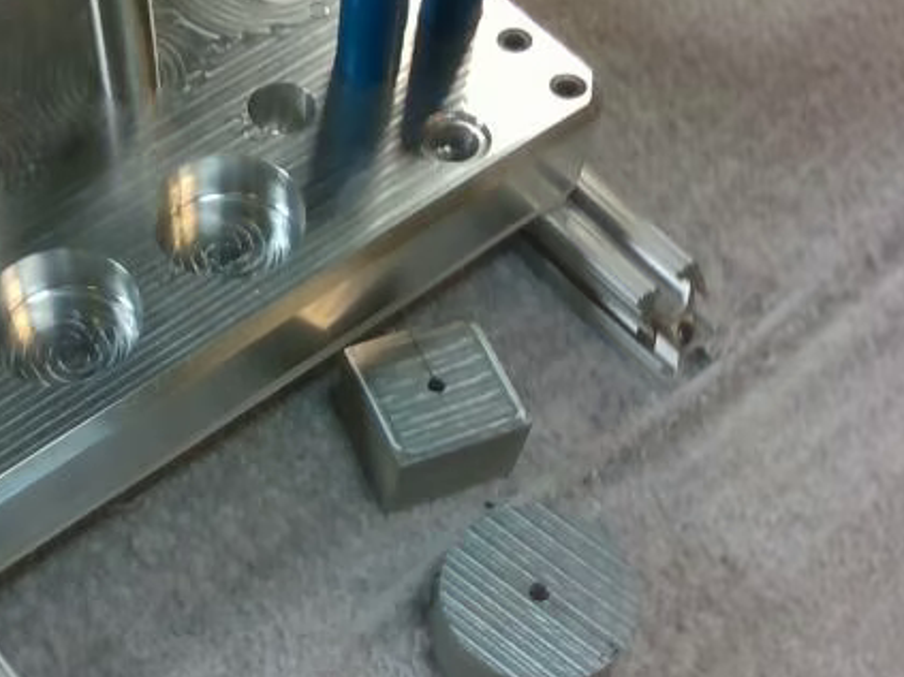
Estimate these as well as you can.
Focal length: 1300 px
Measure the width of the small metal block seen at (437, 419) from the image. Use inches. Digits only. 1.8
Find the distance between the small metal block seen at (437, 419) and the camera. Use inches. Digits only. 13.6
